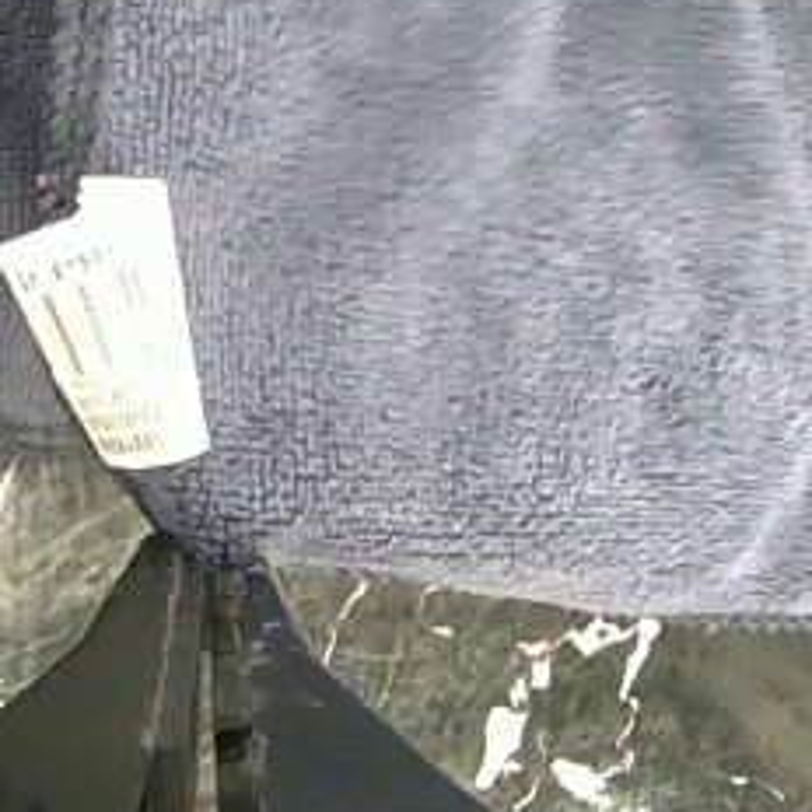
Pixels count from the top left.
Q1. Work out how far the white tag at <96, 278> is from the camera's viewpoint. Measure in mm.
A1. 132 mm.

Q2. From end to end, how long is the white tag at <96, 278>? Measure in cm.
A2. 2.7 cm.

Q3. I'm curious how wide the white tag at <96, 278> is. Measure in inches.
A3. 0.6 in.

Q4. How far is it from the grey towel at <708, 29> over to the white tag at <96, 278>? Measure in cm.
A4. 8.6 cm.

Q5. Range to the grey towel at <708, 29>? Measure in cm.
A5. 16.6 cm.

